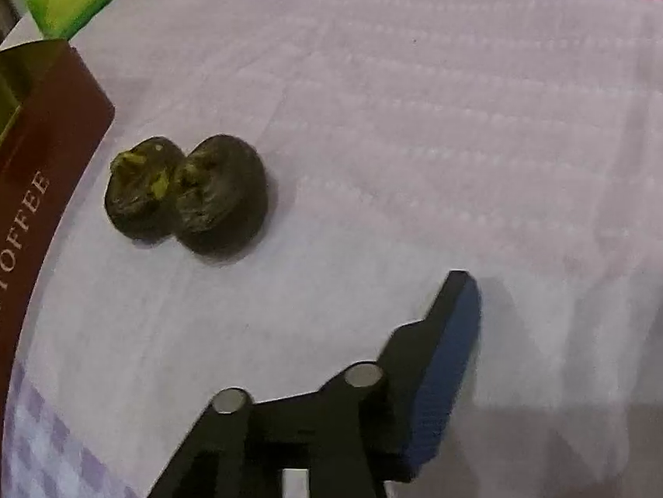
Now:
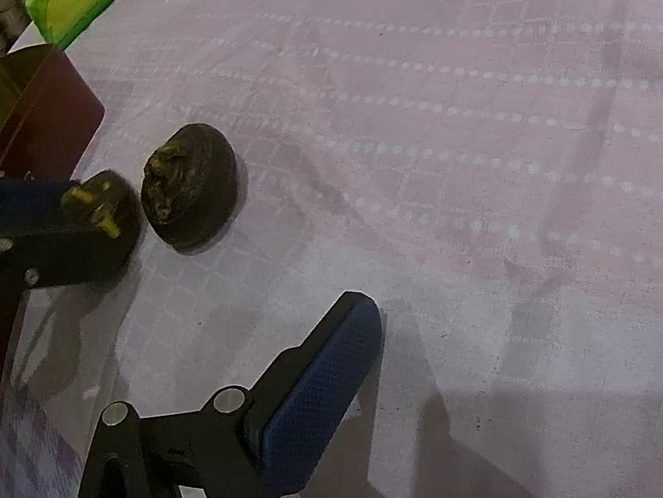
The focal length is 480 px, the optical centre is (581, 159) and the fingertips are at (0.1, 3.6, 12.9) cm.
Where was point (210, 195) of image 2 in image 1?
[247, 203]
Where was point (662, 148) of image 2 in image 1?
out of view
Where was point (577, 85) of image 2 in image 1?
[613, 94]
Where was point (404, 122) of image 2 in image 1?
[449, 127]
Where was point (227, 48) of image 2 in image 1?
[251, 50]
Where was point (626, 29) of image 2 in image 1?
[653, 44]
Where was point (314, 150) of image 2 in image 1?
[359, 153]
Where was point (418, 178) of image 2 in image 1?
[471, 181]
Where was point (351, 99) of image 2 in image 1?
[392, 104]
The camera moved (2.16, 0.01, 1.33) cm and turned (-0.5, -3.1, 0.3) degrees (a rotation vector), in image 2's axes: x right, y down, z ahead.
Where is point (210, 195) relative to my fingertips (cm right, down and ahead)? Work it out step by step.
In image 1: (247, 203)
Lens distortion: too large to triangulate
Depth by eye ≈ 11.7 cm
Right of the camera ≈ -11.6 cm
Down from the camera ≈ 1.1 cm
Offset = (right, down, depth) - fingertips = (-11.6, 1.1, 11.7) - (0.1, 3.6, 12.9) = (-11.7, -2.5, -1.2) cm
Between the fingers? no
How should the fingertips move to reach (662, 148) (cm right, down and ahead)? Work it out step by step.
In image 1: out of view, so can't triangulate
Depth by eye ≈ 13.7 cm
Right of the camera = (x - centre x) × depth / focal length = (662 - 581) × 13.7 / 480 = 2.3 cm
Down from the camera = (y - centre y) × depth / focal length = (148 - 159) × 13.7 / 480 = -0.3 cm
Offset = (right, down, depth) - fingertips = (2.3, -0.3, 13.7) - (0.1, 3.6, 12.9) = (2.2, -3.9, 0.8) cm
Between the fingers? no
